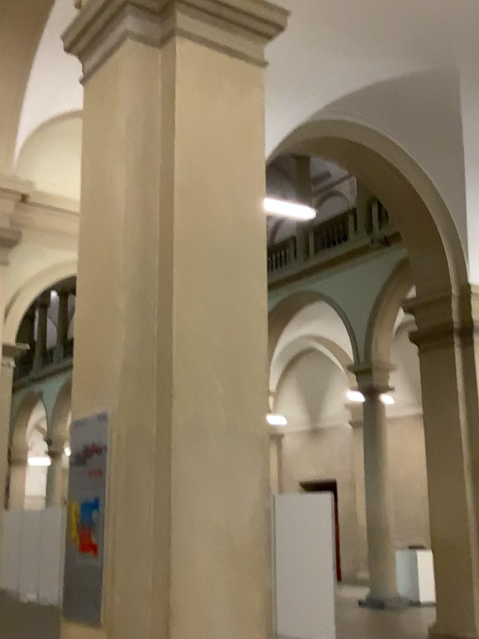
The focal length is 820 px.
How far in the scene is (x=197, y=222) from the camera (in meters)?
3.91

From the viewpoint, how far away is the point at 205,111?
4061mm

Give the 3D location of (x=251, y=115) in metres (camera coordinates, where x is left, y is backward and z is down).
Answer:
(-0.06, -4.18, -1.04)

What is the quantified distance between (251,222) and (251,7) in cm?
117

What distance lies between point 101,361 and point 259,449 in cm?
85

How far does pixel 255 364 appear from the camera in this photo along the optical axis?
3890 millimetres

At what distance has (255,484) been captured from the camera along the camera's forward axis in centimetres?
374

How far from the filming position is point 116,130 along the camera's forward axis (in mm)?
4153

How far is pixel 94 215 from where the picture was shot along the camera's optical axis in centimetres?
417

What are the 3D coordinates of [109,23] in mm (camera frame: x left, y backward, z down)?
(677, -4276, -1540)

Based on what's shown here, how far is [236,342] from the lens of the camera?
3.86 m

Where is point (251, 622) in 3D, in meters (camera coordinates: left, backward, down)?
(-0.05, -3.59, 1.32)

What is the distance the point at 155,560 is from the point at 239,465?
56 centimetres

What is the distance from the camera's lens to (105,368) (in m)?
3.86

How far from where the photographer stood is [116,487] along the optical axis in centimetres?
367
